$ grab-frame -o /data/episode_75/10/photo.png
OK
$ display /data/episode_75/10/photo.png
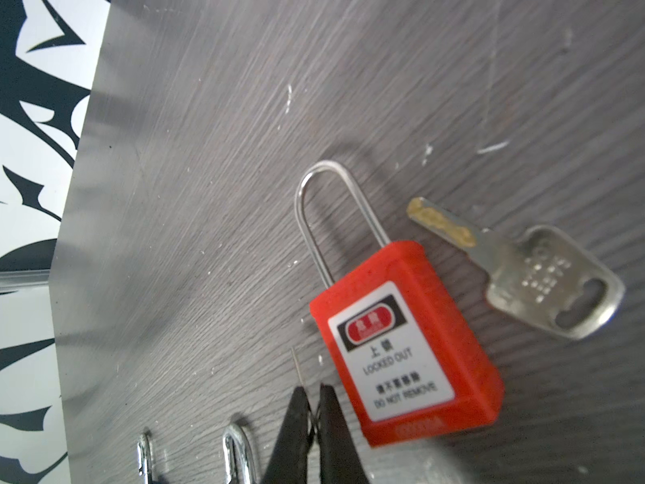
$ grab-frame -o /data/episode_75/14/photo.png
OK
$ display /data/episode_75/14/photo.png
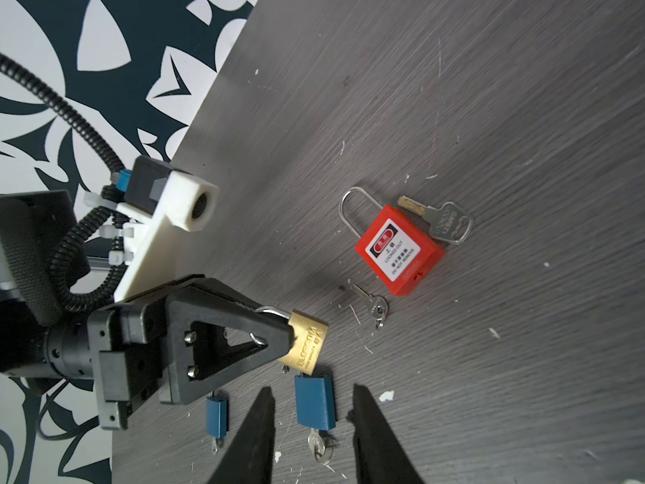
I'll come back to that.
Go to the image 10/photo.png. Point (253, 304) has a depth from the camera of one hundred forty-six millimetres.
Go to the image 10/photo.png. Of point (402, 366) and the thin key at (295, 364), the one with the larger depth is the thin key at (295, 364).
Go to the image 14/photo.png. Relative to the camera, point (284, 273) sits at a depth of two hundred seventy-seven millimetres.
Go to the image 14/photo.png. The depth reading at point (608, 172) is one hundred thirty-four millimetres.
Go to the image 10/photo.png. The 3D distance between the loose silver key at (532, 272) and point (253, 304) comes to one hundred twenty-one millimetres.
